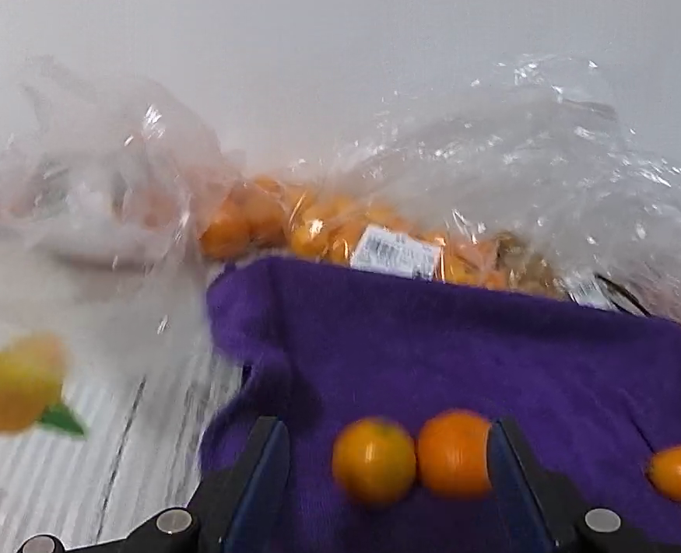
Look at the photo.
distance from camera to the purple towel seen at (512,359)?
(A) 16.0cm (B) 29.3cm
B
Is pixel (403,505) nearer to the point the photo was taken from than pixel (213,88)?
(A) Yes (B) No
A
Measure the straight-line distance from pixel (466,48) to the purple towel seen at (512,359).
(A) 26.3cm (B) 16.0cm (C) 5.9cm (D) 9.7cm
A
